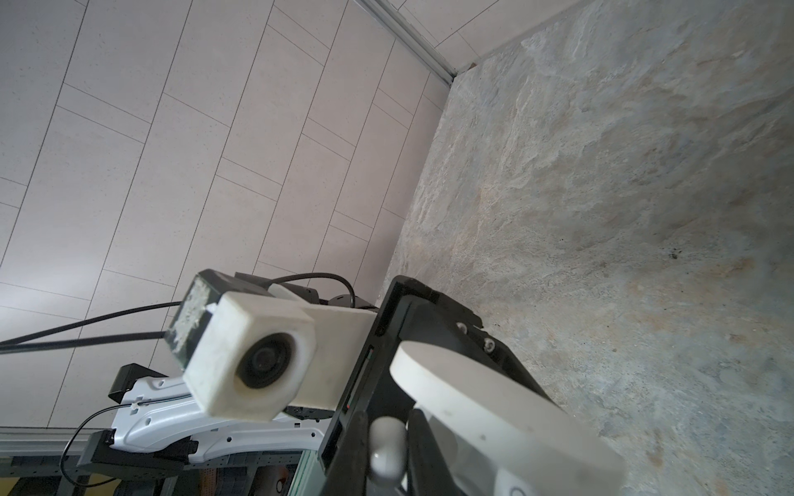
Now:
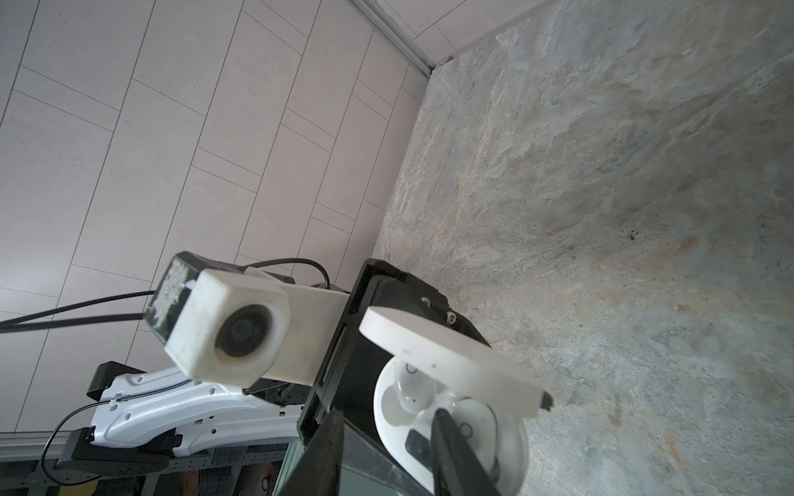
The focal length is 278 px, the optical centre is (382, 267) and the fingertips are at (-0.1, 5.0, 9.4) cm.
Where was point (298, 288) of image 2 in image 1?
[324, 310]
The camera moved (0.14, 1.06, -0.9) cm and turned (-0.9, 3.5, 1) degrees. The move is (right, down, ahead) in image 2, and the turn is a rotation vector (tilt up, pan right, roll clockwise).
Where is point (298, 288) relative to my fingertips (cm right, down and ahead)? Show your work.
Match in image 1: (324, 310)
Lens distortion: small, but non-square pixels can throw off triangulation
Depth: about 14.3 cm
Right of the camera = (x - centre x) * depth / focal length = (298 - 382) * 14.3 / 278 = -4.3 cm
Down from the camera = (y - centre y) * depth / focal length = (288 - 267) * 14.3 / 278 = 1.1 cm
From the fingertips = (right, down, depth) - fingertips = (-4.3, 1.1, 14.3) - (-0.1, 5.0, 9.4) = (-4.2, -3.9, 4.9) cm
Is that point where the fingertips would close? no
